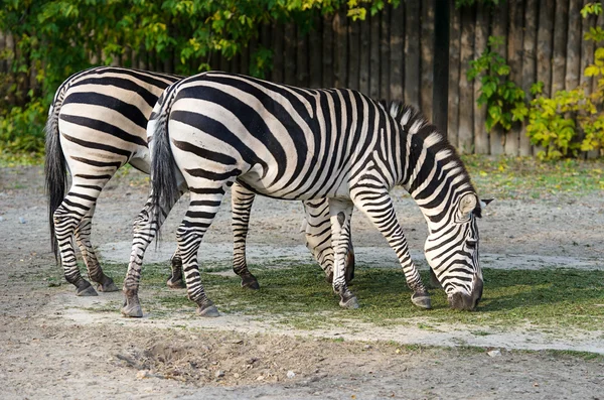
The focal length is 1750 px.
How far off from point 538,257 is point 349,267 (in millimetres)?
2978

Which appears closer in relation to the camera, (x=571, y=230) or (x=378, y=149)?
(x=378, y=149)

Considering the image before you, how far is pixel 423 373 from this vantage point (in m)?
10.1

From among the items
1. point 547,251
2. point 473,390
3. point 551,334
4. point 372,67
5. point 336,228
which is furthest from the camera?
point 372,67

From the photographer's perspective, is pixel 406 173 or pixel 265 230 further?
pixel 265 230

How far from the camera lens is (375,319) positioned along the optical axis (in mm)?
12625

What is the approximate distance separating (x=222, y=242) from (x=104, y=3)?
35.0 ft

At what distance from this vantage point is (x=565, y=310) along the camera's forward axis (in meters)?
13.1

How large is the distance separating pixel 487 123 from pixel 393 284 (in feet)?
49.5

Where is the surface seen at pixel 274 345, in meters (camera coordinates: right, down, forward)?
(-0.18, 0.92, 11.12)

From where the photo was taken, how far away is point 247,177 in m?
13.2

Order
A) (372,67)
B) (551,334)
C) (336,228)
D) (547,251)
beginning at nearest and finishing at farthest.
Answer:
(551,334) → (336,228) → (547,251) → (372,67)

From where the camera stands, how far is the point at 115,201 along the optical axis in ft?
76.9

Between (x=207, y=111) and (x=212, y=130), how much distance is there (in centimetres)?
15

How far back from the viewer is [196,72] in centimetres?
3173

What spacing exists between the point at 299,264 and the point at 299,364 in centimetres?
635

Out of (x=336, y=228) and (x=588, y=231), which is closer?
(x=336, y=228)

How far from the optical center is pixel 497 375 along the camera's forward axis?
10.1 metres

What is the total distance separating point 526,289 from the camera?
14.5 m

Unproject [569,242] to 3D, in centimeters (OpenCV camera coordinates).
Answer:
(284, 45, 1862)

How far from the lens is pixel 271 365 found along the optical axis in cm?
1043

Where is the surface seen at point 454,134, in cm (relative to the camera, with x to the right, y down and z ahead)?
(266, -114, 3055)

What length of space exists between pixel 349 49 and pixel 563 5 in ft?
14.2
